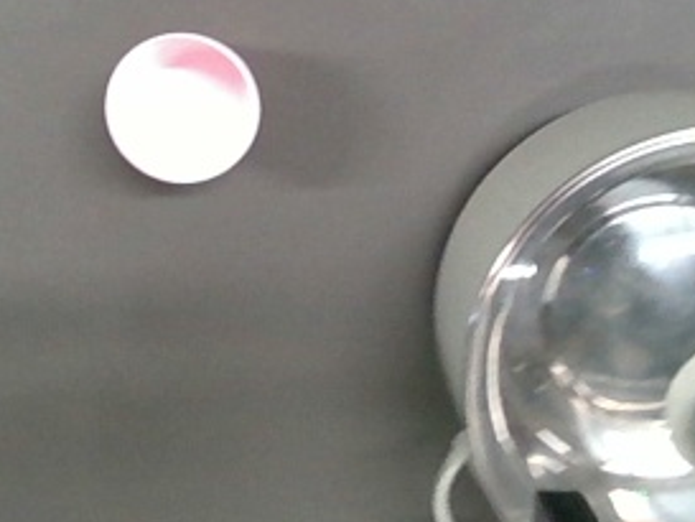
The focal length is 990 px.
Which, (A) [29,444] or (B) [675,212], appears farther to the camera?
(A) [29,444]

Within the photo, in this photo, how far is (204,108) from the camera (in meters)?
0.530

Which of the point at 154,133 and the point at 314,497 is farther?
the point at 314,497

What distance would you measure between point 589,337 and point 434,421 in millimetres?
118

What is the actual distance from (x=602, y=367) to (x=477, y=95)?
16.8cm

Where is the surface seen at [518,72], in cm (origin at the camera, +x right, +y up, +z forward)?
(9.8, 10.9, 56.8)

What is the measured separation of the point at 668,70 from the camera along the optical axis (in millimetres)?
569

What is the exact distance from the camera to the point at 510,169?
1.757ft

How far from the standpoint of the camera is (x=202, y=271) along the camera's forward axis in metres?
0.596

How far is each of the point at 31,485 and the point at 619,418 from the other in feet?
1.188

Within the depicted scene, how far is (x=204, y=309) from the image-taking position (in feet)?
1.975

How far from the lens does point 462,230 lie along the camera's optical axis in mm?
545

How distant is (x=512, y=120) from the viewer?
1.889ft

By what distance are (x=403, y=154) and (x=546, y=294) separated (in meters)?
0.115

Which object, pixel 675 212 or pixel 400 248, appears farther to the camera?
pixel 400 248

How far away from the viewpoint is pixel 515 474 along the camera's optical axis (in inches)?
19.62

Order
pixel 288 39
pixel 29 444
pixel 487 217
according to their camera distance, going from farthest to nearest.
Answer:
pixel 29 444 > pixel 288 39 > pixel 487 217

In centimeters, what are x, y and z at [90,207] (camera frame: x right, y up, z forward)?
(-15.5, 3.2, 58.4)

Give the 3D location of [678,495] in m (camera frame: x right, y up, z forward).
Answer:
(0.176, -0.124, 0.547)

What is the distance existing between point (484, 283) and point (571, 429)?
0.134 metres

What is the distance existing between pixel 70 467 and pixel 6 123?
0.221 m

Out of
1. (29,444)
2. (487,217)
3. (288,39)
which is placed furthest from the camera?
(29,444)

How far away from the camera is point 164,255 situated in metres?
0.593
